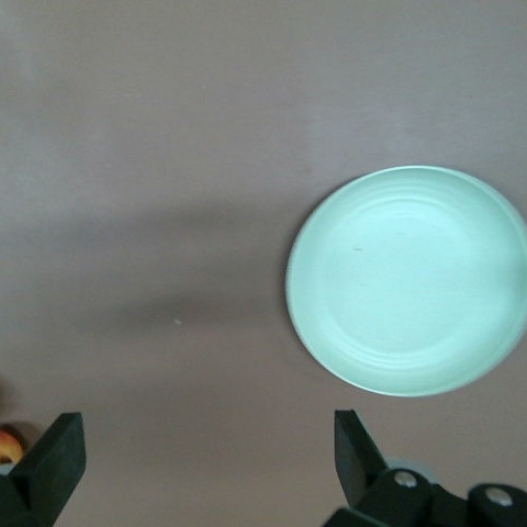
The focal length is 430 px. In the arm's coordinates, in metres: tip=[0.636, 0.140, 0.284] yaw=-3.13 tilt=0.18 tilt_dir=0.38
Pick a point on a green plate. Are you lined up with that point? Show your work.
Green plate: pixel (414, 271)
Going straight down, the gripper lands at: (269, 273)
Error right in the image ~ 0.143 m
Error up in the image ~ 0.005 m
Image right, in the arm's axes = (cos(yaw), sin(yaw)) = (cos(-3.13), sin(-3.13)) = (-1.000, -0.012)
Image up, in the arm's axes = (-sin(yaw), cos(yaw)) = (0.012, -1.000)
Move = error right * image right + error up * image up = 0.143 * (-1.000, -0.012) + 0.005 * (0.012, -1.000) = (-0.143, -0.007) m
New position = tip + move = (0.636, 0.140) + (-0.143, -0.007) = (0.493, 0.133) m
Length of the move = sqrt((-0.143)**2 + (-0.007)**2) = 0.143 m
Lined up (within 0.02 m)? 0.143 >= 0.02, so no
